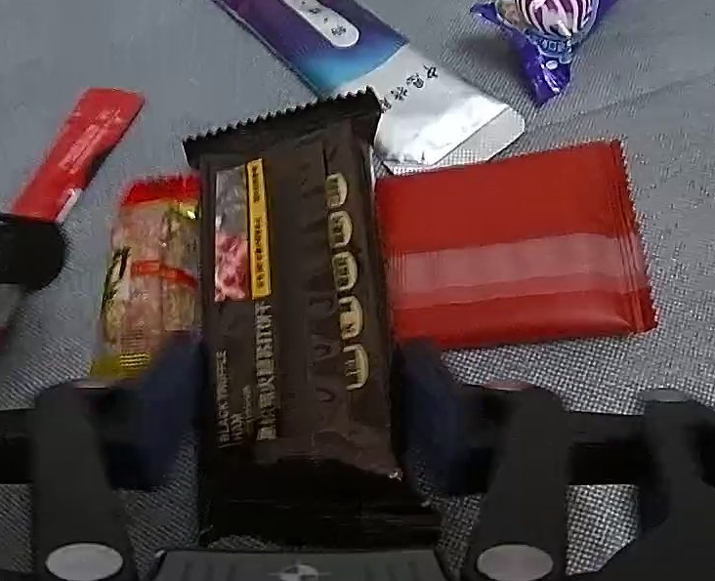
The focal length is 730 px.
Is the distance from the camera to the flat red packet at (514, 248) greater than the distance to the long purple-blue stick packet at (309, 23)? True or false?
False.
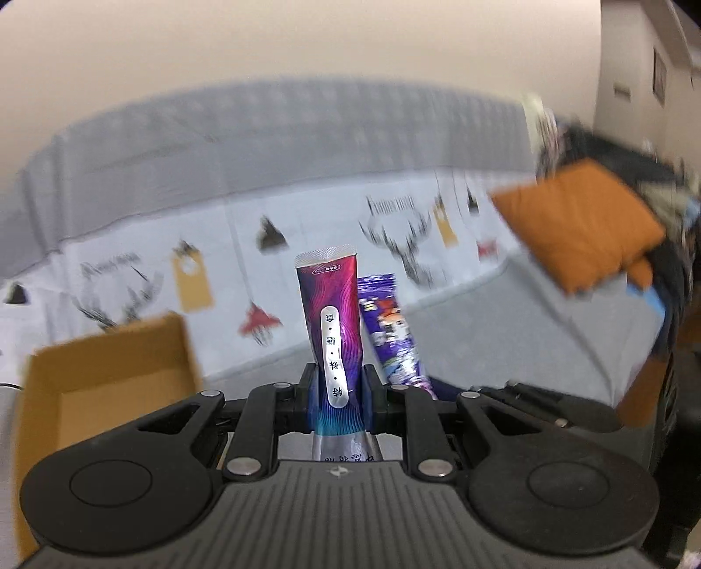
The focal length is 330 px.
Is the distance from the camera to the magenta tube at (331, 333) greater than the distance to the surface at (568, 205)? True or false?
False.
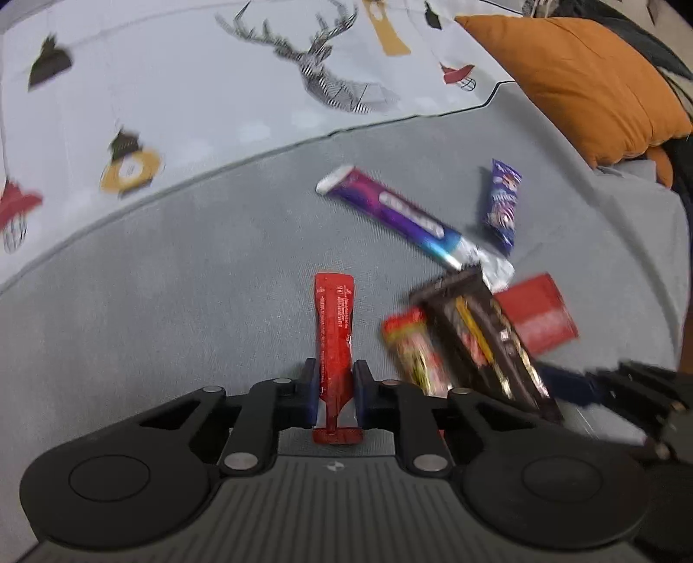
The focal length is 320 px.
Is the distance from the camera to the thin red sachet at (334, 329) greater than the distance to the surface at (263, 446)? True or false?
True.
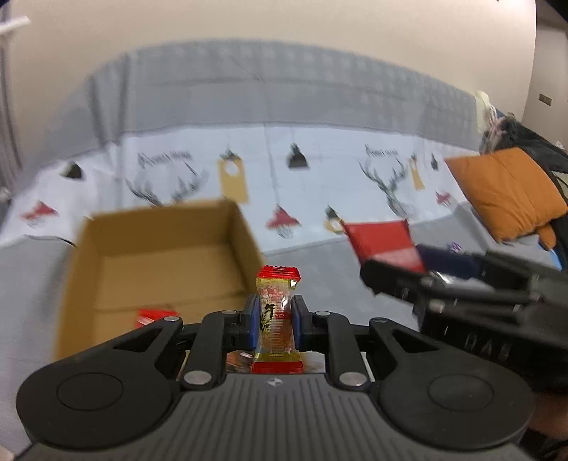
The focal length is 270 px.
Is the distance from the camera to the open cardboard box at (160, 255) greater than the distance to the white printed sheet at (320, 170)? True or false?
False.
